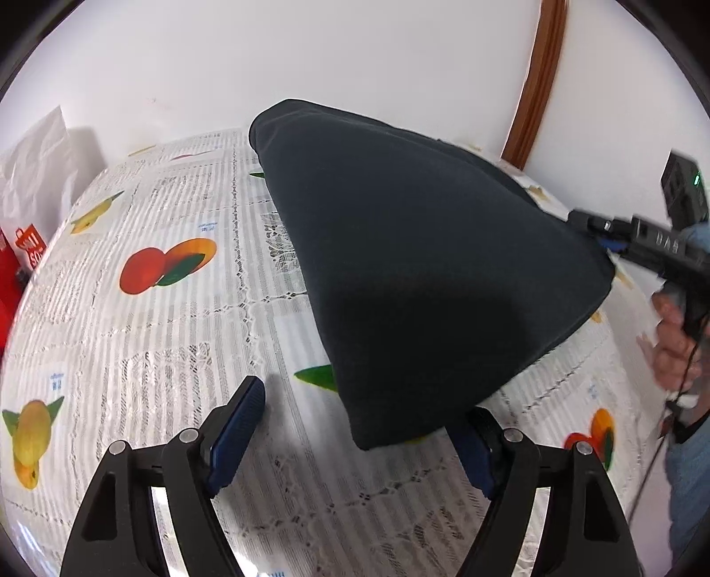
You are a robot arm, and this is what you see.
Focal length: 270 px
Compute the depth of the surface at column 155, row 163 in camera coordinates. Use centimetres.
27.3 cm
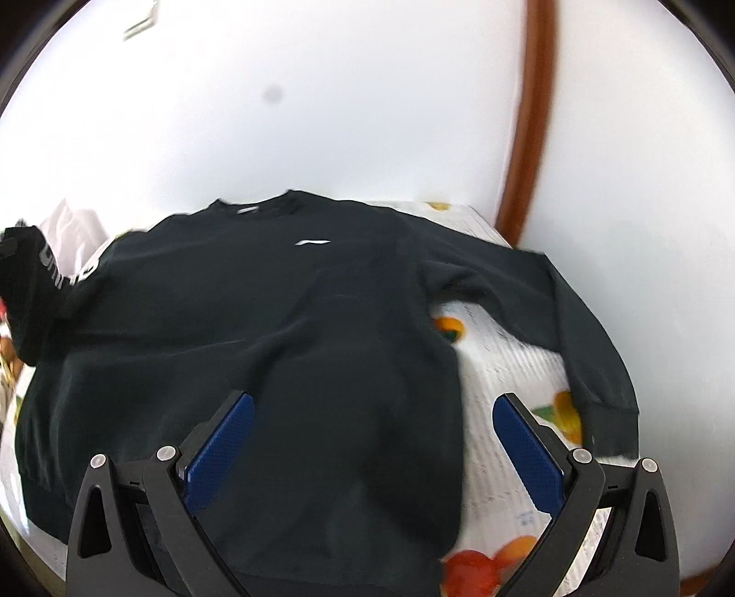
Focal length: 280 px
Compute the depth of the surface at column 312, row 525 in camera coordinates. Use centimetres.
12.9 cm
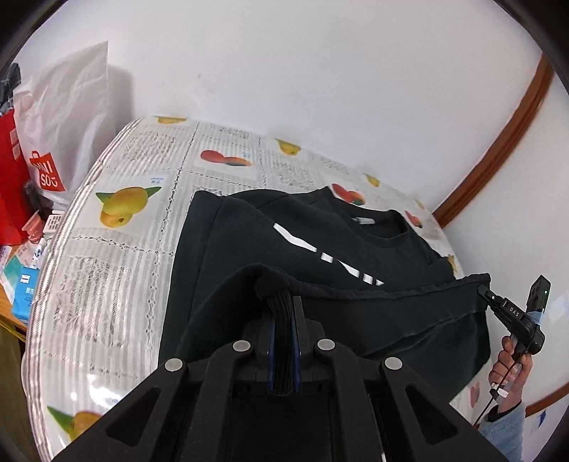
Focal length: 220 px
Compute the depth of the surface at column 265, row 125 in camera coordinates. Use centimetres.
38.6 cm
